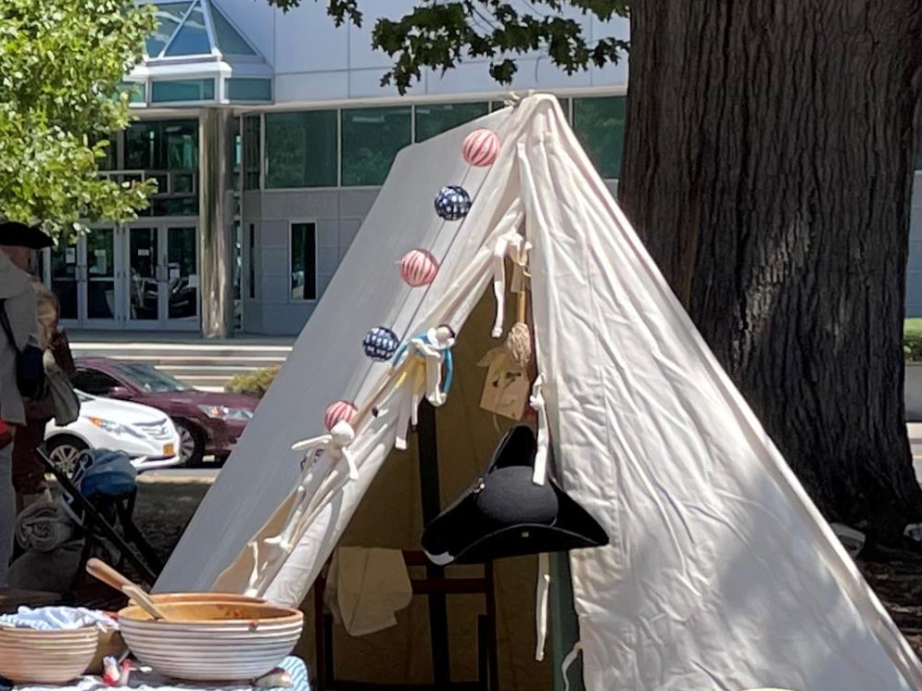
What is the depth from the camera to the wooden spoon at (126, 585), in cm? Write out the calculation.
Opposite edges: (86, 561), (168, 618)
Real span across the line of sight ~ 20.5 cm
Span in pixels = sqrt((168 - 86)**2 + (618 - 561)**2) = 100 px
Focal length ~ 2350 px
Depth = focal length * real span / span in pixels = 2350 * 20.5 / 100 = 481.8 cm
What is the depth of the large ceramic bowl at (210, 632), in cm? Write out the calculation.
Opposite edges: (119, 632), (302, 632)
Real span across the line of sight ~ 37.6 cm
Span in pixels = 302 - 119 = 183 px
Depth = focal length * real span / span in pixels = 2350 * 37.6 / 183 = 482.8 cm
